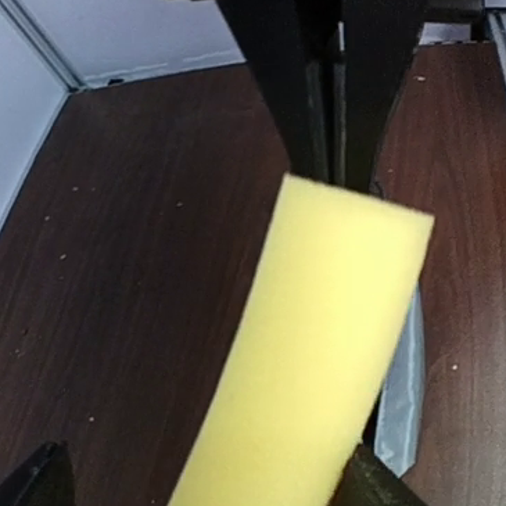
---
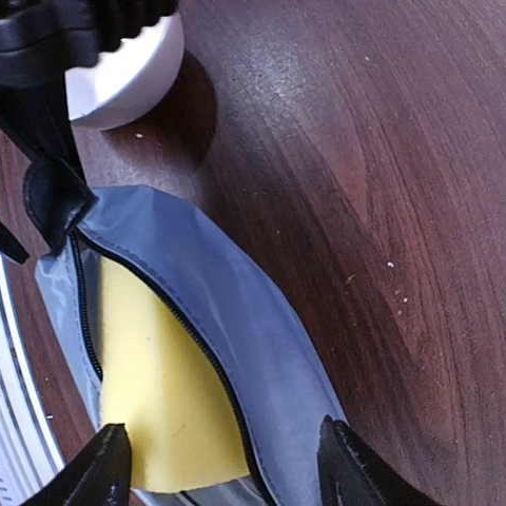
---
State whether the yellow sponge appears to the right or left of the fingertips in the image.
left
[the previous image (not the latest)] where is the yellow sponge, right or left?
right
